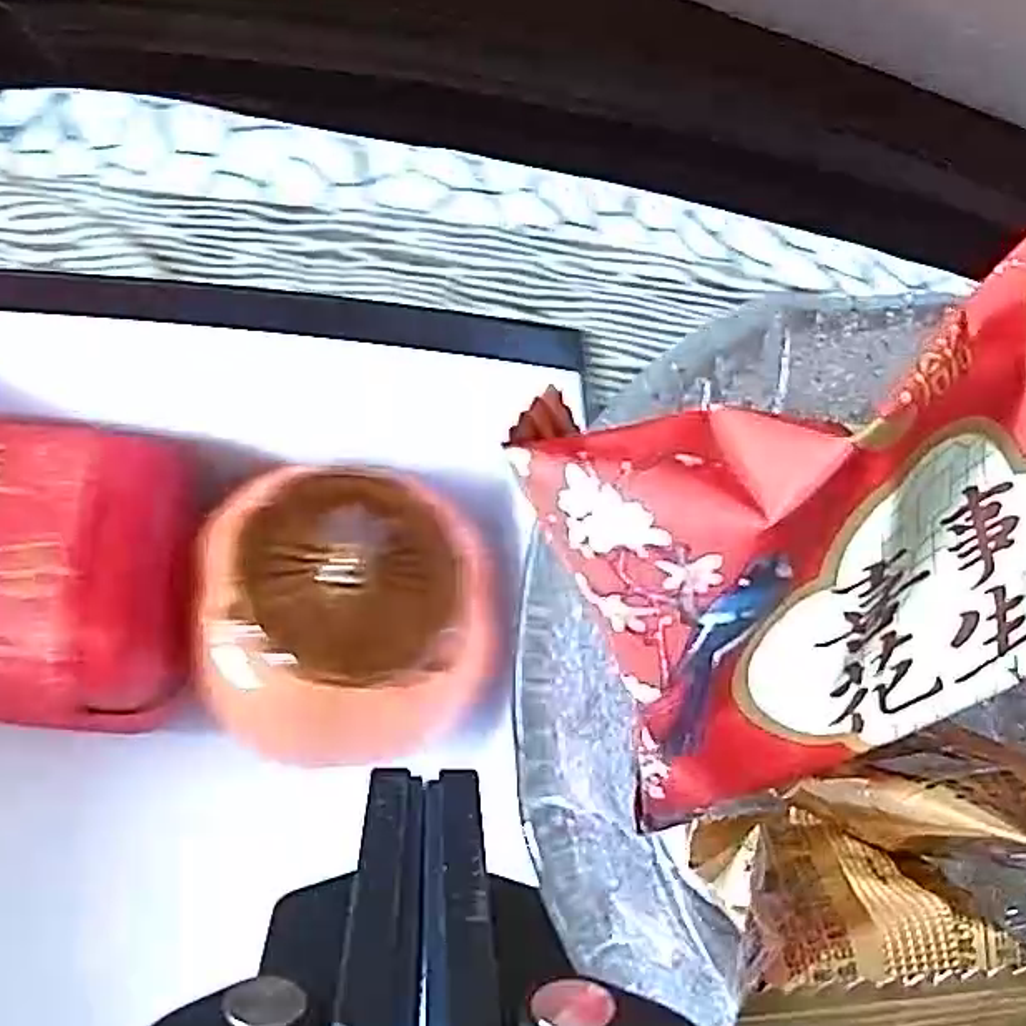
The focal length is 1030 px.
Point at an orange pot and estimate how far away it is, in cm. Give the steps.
Position in the image: (348, 631)
Endpoints: (348, 469), (348, 762)
Apparent span = 762 - 469 = 293 px
Real span: about 7.8 cm
Distance = focal length * real span / apparent span = 1030 * 7.8 / 293 = 27.4 cm
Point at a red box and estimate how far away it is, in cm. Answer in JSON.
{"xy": [34, 571], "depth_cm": 24.9}
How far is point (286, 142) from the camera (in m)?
0.427
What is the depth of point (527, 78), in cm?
86.3
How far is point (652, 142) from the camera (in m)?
0.904
